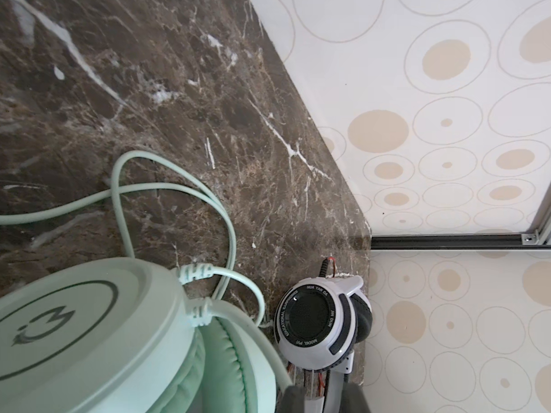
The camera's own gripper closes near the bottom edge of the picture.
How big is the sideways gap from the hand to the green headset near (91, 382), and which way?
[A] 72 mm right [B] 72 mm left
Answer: B
